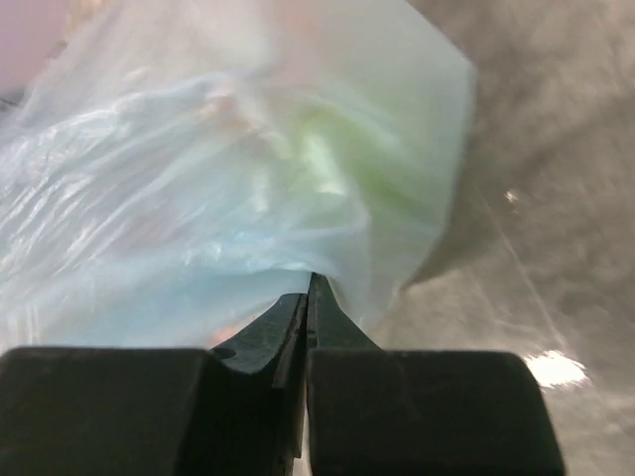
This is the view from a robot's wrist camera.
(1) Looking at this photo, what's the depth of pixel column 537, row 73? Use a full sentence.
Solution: The camera is separated from pixel column 537, row 73 by 175 mm.
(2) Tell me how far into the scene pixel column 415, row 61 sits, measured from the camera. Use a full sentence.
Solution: Pixel column 415, row 61 is at a depth of 212 mm.
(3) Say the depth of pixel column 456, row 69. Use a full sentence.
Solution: The range from the camera to pixel column 456, row 69 is 199 mm.
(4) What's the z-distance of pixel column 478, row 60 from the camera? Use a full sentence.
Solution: In this image, the depth of pixel column 478, row 60 is roughly 192 mm.
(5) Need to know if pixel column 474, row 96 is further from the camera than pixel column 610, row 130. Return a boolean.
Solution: True
